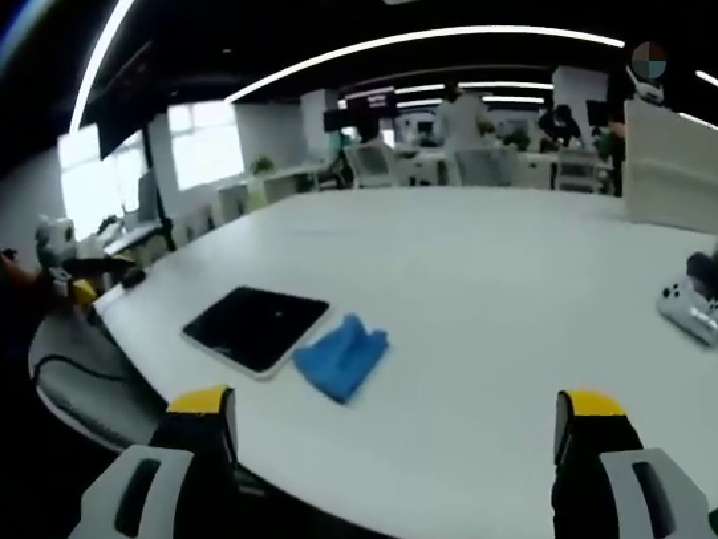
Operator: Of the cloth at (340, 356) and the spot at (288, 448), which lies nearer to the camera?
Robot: the spot at (288, 448)
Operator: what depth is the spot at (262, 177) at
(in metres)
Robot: 4.039 m
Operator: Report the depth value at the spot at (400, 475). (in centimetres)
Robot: 17.4 cm
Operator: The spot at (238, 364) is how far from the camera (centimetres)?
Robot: 31.5 cm
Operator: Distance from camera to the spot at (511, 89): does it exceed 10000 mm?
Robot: nope
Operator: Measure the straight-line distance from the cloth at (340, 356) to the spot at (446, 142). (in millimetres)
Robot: 2514 mm
